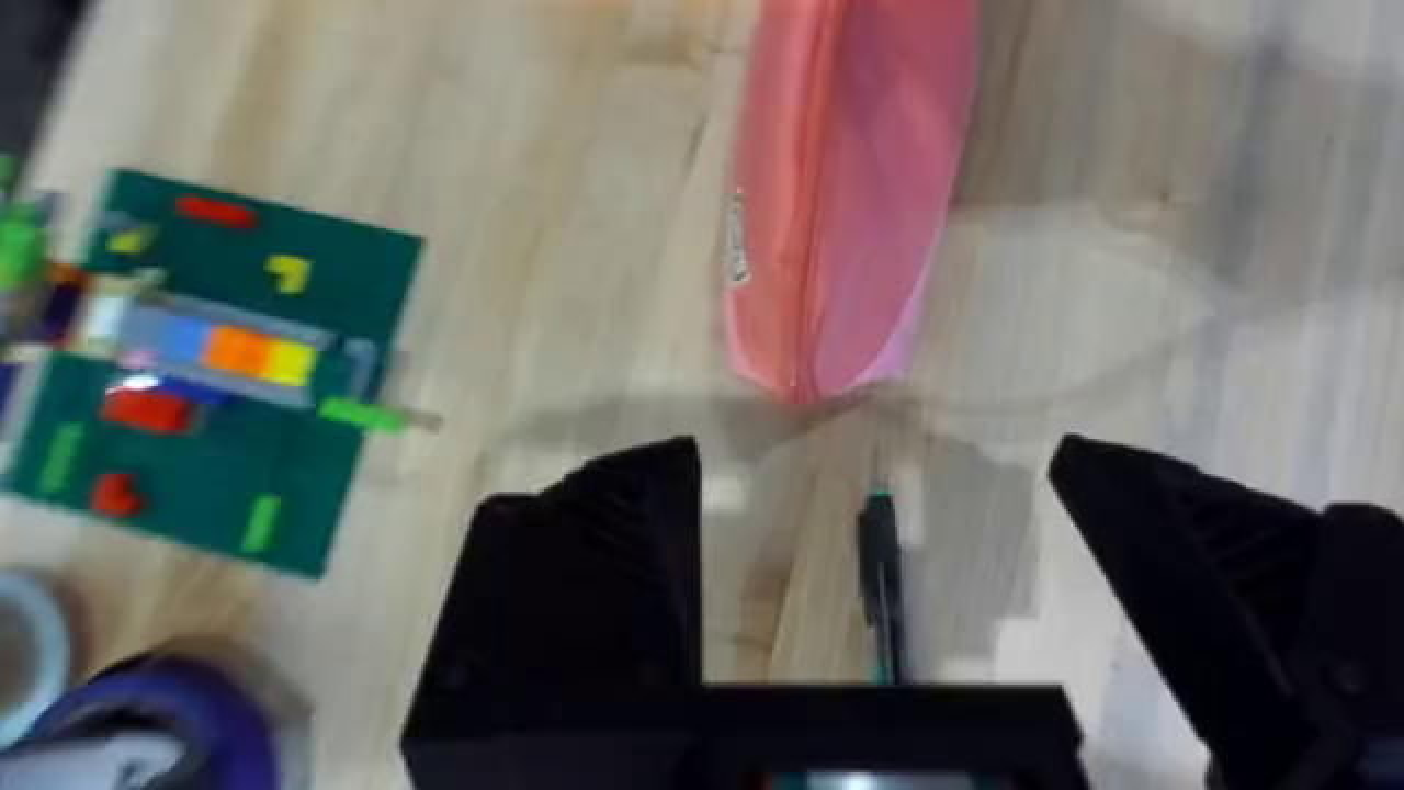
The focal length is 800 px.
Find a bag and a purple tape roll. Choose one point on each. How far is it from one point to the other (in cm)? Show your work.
Bag: pixel (861, 88), depth: about 28.5 cm
Purple tape roll: pixel (167, 690), depth: about 30.5 cm
Gap across the image: about 34.2 cm
Depth gap = 30.5 - 28.5 = 2.0 cm
Distance = sqrt(gap across the image^2 + depth gap^2) = sqrt(34.2^2 + 2.0^2) = 34.3 cm
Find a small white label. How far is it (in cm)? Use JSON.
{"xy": [738, 271], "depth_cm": 33.4}
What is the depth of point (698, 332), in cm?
36.1
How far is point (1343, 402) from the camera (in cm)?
34.1
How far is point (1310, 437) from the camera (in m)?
0.340
